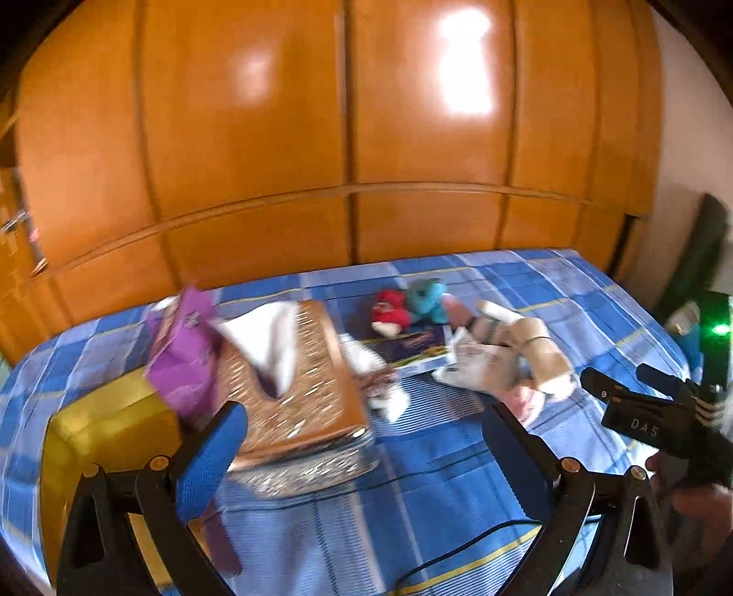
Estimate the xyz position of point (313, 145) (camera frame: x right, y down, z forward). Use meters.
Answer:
(-0.089, -0.307, 0.420)

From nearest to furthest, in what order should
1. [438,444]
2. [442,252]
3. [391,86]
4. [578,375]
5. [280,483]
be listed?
[280,483] < [438,444] < [578,375] < [391,86] < [442,252]

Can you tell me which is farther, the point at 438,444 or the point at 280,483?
the point at 438,444

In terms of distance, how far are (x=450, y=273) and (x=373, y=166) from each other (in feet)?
0.855

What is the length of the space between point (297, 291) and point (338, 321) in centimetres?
11.4

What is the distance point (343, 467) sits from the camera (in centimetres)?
19.6

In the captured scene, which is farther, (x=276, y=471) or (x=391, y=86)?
(x=391, y=86)

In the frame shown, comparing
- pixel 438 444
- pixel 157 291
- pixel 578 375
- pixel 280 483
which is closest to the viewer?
pixel 280 483

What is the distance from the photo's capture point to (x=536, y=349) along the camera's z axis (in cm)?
28.4

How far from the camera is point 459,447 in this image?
26.2cm

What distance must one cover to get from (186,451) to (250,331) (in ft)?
0.481

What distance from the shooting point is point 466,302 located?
471 mm

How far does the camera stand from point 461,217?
1.943ft

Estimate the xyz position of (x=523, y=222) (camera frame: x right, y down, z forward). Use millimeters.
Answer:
(430, -264, 644)

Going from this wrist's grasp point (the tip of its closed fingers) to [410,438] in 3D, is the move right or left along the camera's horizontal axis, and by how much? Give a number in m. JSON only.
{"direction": "right", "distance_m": 0.048}

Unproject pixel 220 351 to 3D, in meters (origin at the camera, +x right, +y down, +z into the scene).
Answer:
(-0.140, 0.031, 0.248)

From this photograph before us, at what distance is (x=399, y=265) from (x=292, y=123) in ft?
1.146

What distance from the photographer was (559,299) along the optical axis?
0.483m

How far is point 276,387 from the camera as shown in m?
0.205

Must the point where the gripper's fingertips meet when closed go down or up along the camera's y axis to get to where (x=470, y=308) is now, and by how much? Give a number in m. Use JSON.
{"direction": "up", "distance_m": 0.054}

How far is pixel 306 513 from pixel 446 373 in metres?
0.225

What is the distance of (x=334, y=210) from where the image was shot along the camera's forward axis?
0.510 metres

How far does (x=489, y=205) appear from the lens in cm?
59.0

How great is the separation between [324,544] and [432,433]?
0.526 feet

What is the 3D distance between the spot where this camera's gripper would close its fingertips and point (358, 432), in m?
0.066

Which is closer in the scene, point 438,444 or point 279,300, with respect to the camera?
point 438,444

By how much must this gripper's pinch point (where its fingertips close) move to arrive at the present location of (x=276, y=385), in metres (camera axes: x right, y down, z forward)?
(-0.068, 0.016, 0.075)
